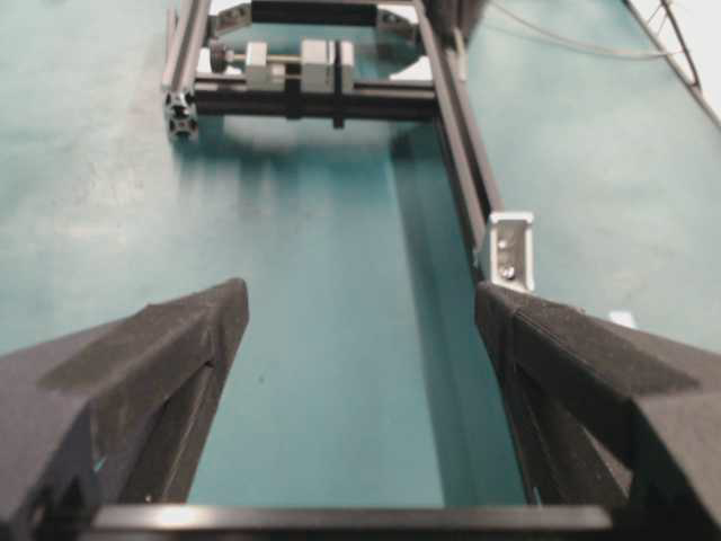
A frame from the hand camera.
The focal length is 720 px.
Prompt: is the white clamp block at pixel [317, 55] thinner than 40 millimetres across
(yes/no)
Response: Yes

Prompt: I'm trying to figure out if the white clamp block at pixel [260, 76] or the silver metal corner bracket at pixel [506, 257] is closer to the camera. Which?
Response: The silver metal corner bracket

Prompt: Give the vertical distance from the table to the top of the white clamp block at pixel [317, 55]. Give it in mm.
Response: 59 millimetres

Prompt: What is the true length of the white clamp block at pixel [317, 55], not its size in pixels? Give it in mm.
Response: 31 millimetres

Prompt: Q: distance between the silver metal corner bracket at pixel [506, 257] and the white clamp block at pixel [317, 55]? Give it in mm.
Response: 179 millimetres

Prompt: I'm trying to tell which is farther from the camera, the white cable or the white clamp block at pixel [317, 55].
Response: The white cable

